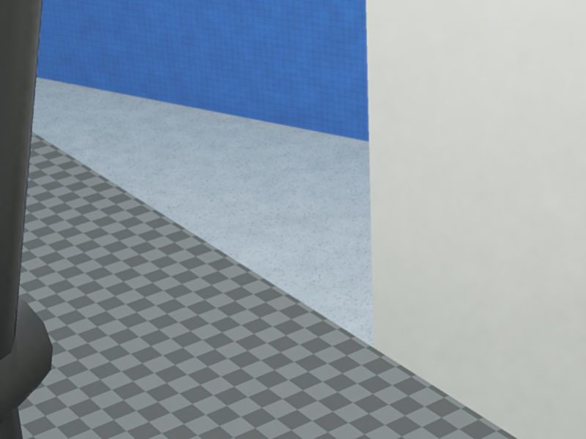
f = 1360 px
Operator: what is distance of the point at [251, 305] to the camera
No need to be exact.
Robot: around 131 cm
Operator: What depth would a depth sensor at the camera report for the point at [8, 326]? No need to be exact.
Robot: around 83 cm
Operator: Quick one: depth of the point at [527, 52]? No need to be exact.
Robot: around 143 cm
Operator: the point at [1, 304] further than 40 cm from cam
Robot: yes
Operator: Is the point at [39, 348] further back in the scene than the point at [22, 426]?
Robot: no
Operator: How far away does the point at [68, 102] sit from the point where this was shot? No need to be exact.
Robot: around 429 cm
